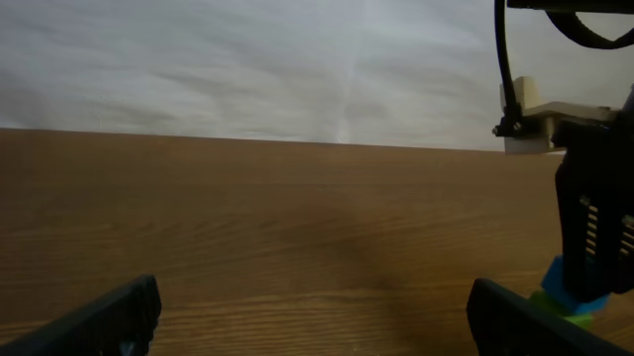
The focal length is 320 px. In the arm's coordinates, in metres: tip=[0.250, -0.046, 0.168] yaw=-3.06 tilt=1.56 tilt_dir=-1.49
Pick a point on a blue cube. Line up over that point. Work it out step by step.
Blue cube: at (555, 280)
Spot straight below the gripper: below the image
Offset right in the image ≈ 0.179 m
Offset up in the image ≈ 0.109 m
Image right, in the arm's axes = (cos(yaw), sin(yaw)) = (cos(-3.06), sin(-3.06)) = (-0.997, -0.082)
Image up, in the arm's axes = (-sin(yaw), cos(yaw)) = (0.082, -0.997)
Move = offset right * image right + offset up * image up = 0.179 * (-0.997, -0.082) + 0.109 * (0.082, -0.997) = (-0.170, -0.123) m
Goal = tip + move = (0.250, -0.046) + (-0.170, -0.123) = (0.080, -0.169) m
Distance to move = sqrt((-0.170)^2 + (-0.123)^2) = 0.210 m
Lined up before moving (within 0.02 m)? 0.210 >= 0.02, so no
